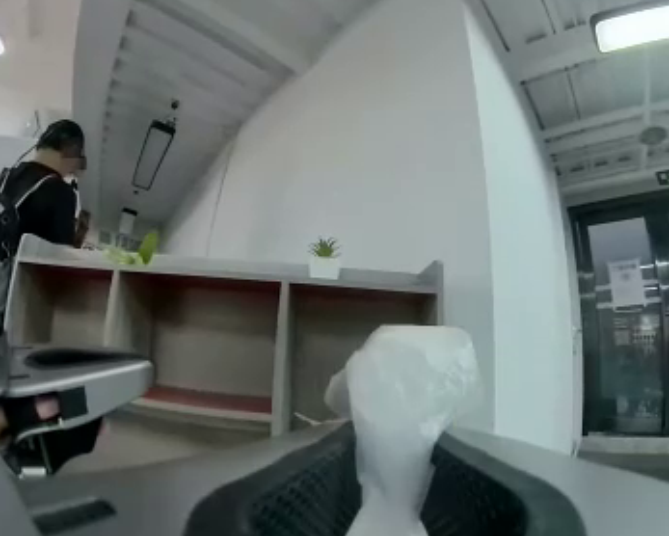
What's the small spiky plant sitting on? on top of the shelf unit
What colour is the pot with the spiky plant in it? The pot is white.
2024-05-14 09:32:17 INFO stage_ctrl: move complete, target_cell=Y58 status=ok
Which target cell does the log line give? The target cell is Y58.
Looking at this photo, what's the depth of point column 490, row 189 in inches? 23.5
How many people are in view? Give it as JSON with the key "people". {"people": 1}
